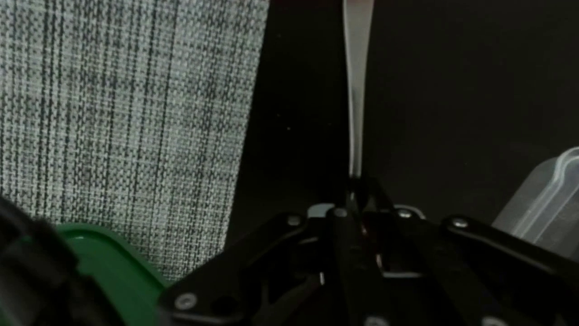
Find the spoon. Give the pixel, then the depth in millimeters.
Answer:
(358, 85), 160 millimeters

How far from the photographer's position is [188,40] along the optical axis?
0.144 metres

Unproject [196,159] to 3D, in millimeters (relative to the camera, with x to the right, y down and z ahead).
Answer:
(-45, -2, 158)

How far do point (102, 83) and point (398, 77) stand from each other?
5.33 inches

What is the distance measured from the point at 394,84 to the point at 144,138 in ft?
0.399

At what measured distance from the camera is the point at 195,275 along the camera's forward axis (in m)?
0.092

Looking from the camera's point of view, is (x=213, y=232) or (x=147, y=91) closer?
(x=147, y=91)

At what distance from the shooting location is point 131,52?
0.143 metres

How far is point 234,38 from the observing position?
147 mm

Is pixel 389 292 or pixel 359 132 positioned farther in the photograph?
pixel 359 132

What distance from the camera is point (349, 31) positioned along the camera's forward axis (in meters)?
0.153

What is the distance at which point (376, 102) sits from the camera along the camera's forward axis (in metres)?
0.164

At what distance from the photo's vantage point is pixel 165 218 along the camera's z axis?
0.163 metres

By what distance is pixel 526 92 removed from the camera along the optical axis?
0.174m

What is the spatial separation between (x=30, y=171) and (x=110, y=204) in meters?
0.036

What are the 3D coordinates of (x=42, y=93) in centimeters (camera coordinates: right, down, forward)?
(-10.7, -3.0, 14.2)

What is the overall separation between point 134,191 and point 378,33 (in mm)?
137

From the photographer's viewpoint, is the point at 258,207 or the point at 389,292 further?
the point at 258,207
